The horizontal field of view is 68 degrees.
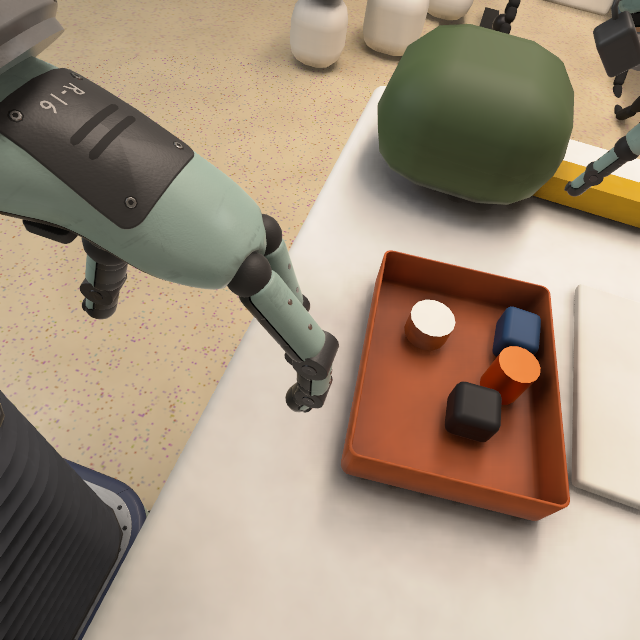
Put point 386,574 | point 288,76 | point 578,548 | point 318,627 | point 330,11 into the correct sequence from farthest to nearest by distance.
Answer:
point 288,76 > point 330,11 > point 578,548 > point 386,574 > point 318,627

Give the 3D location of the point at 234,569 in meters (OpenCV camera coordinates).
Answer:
(-0.073, 0.213, 0.407)

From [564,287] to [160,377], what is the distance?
3.459 ft

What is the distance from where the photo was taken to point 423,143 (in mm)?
619

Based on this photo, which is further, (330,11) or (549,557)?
(330,11)

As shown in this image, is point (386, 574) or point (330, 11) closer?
point (386, 574)

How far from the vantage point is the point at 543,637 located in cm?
40.4

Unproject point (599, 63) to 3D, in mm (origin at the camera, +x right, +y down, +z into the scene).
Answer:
(1626, -1492, 2771)

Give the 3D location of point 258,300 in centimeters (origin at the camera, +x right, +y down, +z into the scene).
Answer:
(-1.9, -0.6, 14.7)

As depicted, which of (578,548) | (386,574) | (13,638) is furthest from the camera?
(13,638)

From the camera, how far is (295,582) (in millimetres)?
407

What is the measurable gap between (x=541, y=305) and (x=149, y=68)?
7.449 feet

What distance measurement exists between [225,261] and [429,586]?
0.394 metres

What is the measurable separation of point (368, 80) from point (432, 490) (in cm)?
235.7

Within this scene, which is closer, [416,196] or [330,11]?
[416,196]

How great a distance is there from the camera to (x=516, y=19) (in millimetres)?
2999

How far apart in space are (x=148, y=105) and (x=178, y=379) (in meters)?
1.349

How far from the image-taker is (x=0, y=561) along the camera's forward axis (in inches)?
19.96

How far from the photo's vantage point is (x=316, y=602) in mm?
400

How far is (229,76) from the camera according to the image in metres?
2.251

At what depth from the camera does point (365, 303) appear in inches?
23.19

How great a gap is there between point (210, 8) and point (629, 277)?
2766 millimetres

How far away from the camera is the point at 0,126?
0.110 metres
